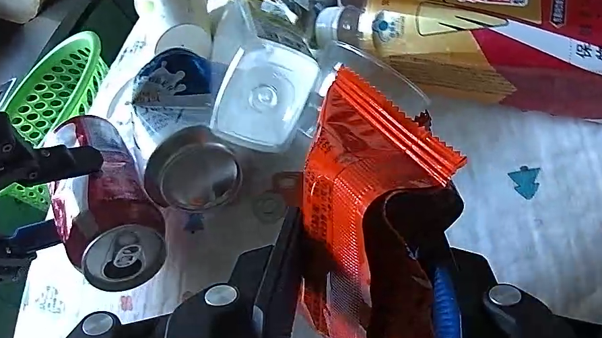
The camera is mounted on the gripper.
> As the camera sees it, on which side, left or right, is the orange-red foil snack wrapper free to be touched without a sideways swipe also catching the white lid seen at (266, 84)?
Right
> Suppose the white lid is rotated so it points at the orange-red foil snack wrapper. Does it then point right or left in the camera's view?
Right
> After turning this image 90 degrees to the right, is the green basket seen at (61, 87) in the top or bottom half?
Top
